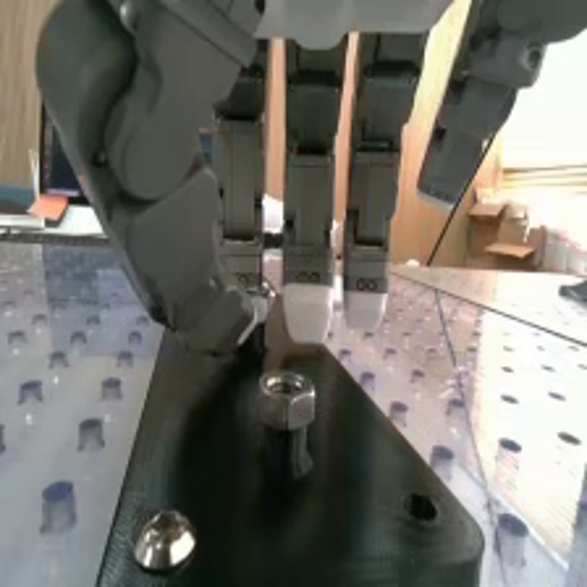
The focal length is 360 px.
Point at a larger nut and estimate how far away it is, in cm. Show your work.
Pixel: (289, 399)
Opposite edges: (286, 373), (286, 431)
Apparent size = 431 − 373 = 58 px
True size ≈ 1.2 cm
Distance = focal length × true size / apparent size = 360 × 1.2 / 58 = 7.4 cm
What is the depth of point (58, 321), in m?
0.183
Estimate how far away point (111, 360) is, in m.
0.146
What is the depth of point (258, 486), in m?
0.075
